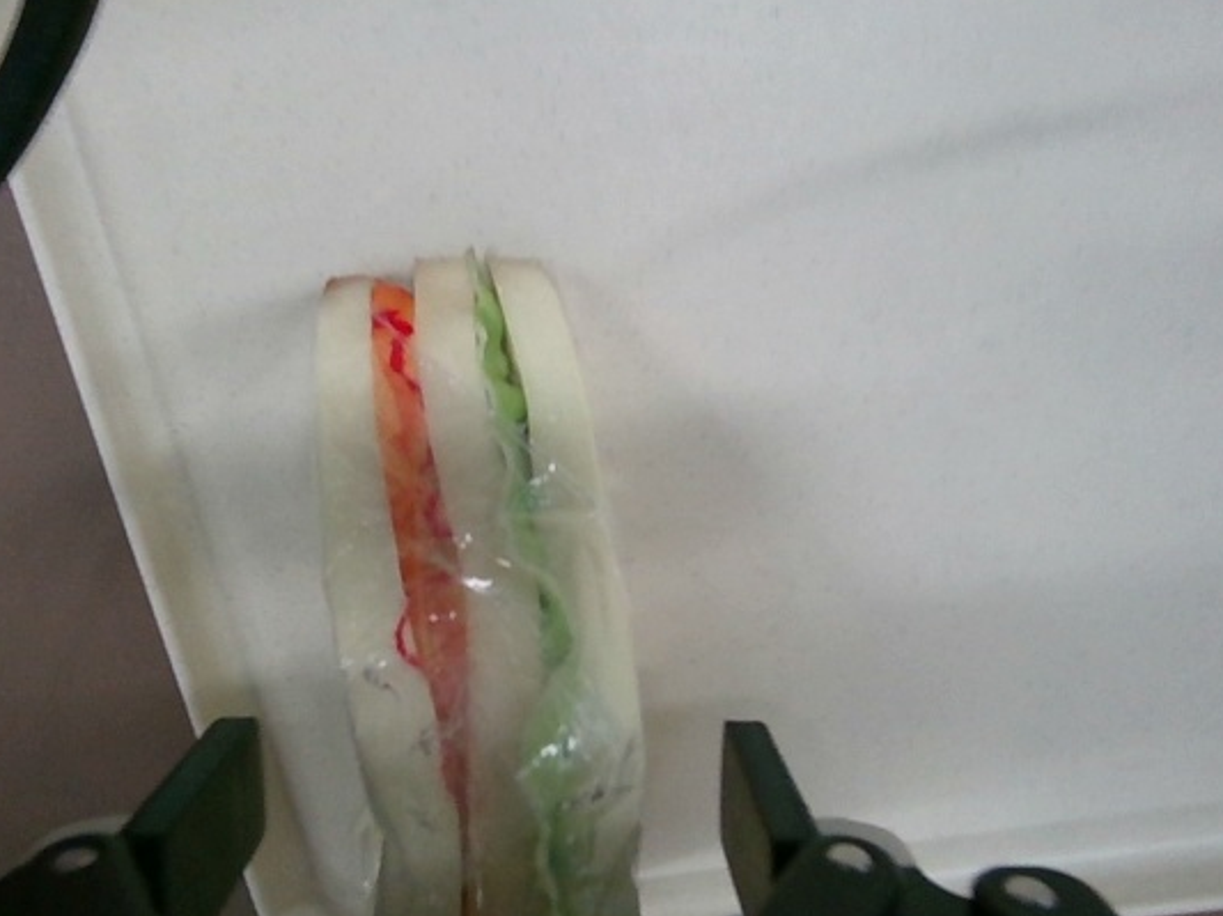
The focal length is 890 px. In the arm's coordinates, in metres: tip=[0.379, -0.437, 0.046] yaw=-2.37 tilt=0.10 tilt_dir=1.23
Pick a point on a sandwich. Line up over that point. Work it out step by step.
Sandwich: pixel (476, 655)
Spot straight below the gripper: (497, 742)
Gap right in the image: about -0.002 m
Gap up in the image: about 0.021 m
Image right, in the arm's axes = (cos(yaw), sin(yaw)) = (cos(-2.37), sin(-2.37)) = (-0.717, -0.697)
Image up, in the arm's axes = (-sin(yaw), cos(yaw)) = (0.697, -0.717)
Move = gap right * image right + gap up * image up = -0.002 * (-0.717, -0.697) + 0.021 * (0.697, -0.717) = (0.016, -0.014) m
Goal = tip + move = (0.379, -0.437) + (0.016, -0.014) = (0.395, -0.451) m
Length of the move = sqrt(0.016^2 + (-0.014)^2) = 0.021 m
Lined up before moving (within 0.02 m)? 0.021 >= 0.02, so no
